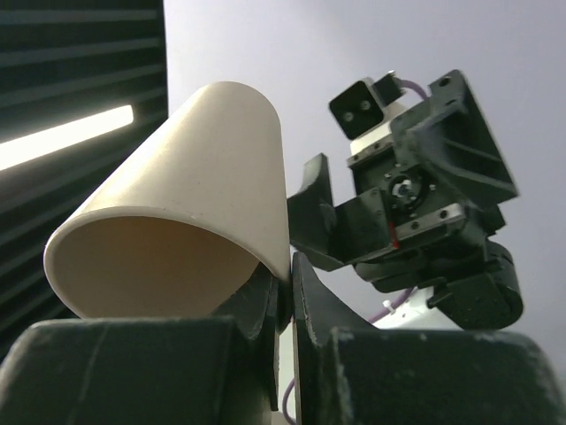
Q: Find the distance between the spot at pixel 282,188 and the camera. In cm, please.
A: 15.3 cm
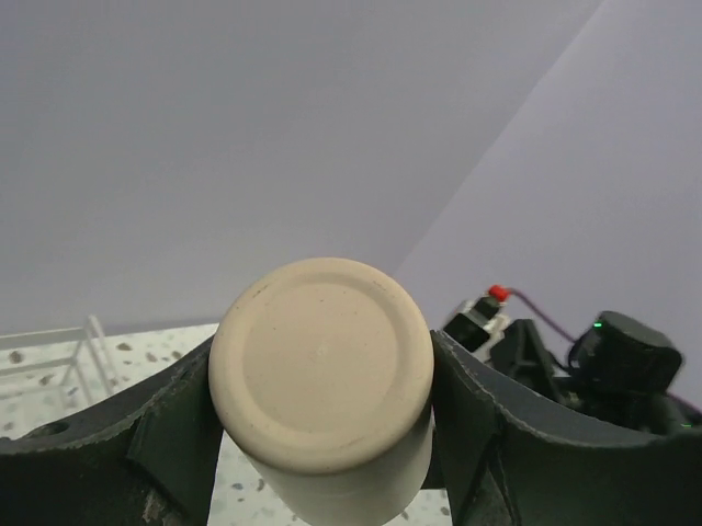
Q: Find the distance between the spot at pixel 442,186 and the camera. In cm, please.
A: 94.4 cm
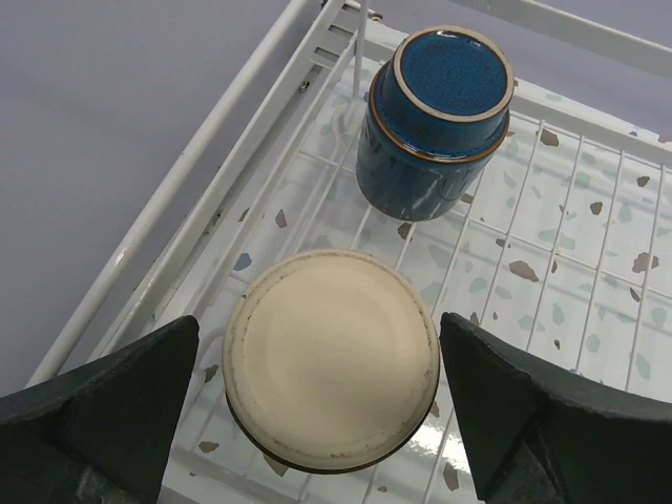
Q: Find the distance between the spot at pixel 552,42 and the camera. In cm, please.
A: 32.0 cm
